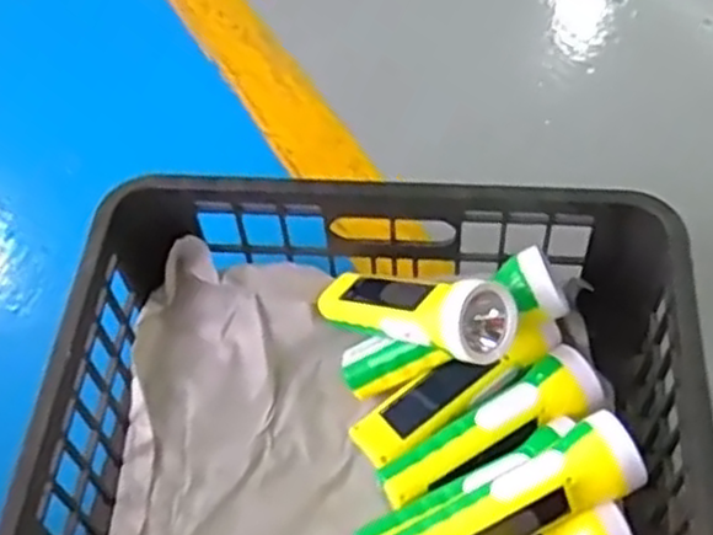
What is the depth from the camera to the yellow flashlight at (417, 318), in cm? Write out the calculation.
Edges: (334, 278), (517, 332)
Actual size parallel to the image plane ≈ 13.4 cm
Size in pixels = √((517 - 334)² + (332 - 278)²) = 191 px
Focal length ≈ 900 px
Depth = focal length × actual size / size in pixels = 900 × 13.4 / 191 = 63.1 cm
